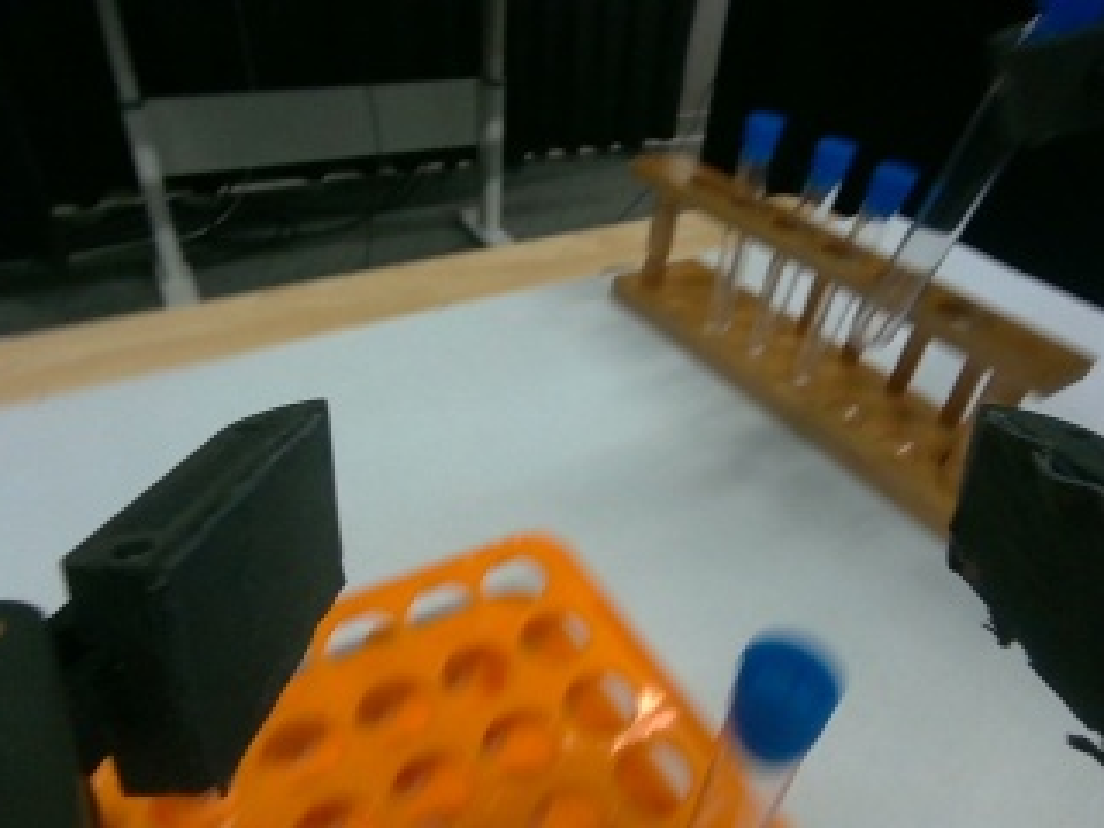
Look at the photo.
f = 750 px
Set the gripper width for the blue cap at (788, 684): how wide is it? [mm] Use a full sentence. -> A gripper closing on the blue cap at (788, 684) needs an opening of about 14 millimetres.
What's the range from the camera to the blue cap at (788, 684)? [mm] Use a full sentence. -> Along the camera's viewing axis, the blue cap at (788, 684) is 119 millimetres out.
What's your best estimate of how long the blue cap at (788, 684) is? [mm] Use a full sentence. -> Measured along its longest side, the blue cap at (788, 684) is about 21 millimetres.
